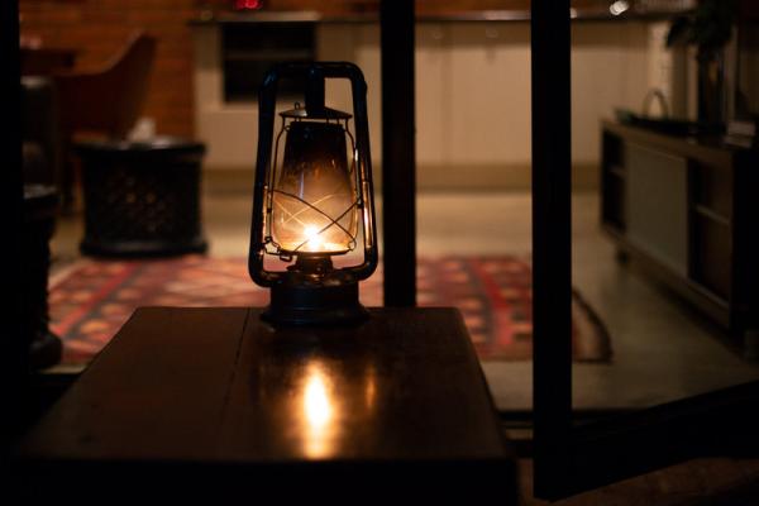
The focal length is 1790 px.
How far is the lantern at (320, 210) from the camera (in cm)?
255.0
